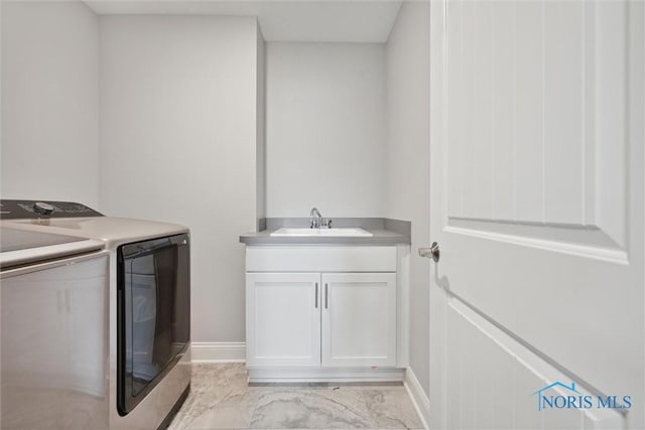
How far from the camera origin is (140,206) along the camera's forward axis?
2.42 m

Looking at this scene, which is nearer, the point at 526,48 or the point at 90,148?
the point at 526,48

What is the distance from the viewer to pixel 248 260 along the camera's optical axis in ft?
6.72

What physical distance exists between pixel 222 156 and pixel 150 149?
500 mm

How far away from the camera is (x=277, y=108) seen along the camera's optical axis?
2695 millimetres

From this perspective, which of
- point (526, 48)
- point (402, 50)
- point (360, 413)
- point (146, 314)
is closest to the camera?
point (526, 48)

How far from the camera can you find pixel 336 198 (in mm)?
2727

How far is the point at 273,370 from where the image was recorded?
2.10 m

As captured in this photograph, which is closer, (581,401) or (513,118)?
(581,401)

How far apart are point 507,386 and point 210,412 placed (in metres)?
1.67

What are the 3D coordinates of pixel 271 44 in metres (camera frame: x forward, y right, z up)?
(2.68, -0.39, 1.31)

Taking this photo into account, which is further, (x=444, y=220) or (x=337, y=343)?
(x=337, y=343)

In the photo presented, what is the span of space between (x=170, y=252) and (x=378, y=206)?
1600 mm

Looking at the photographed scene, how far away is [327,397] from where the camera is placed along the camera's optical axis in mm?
1942

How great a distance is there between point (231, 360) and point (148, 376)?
105cm

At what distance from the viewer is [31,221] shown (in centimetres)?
127

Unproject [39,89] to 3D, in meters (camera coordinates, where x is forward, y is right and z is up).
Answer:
(1.90, -1.55, 0.69)

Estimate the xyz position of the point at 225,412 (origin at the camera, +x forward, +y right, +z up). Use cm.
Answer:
(181, -51, -103)

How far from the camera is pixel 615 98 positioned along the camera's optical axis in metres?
0.41

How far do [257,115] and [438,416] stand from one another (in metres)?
2.08

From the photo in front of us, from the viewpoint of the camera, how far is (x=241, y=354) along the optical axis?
2420 millimetres

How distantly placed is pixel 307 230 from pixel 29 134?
1701 mm

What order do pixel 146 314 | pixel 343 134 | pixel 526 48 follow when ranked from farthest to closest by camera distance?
pixel 343 134
pixel 146 314
pixel 526 48
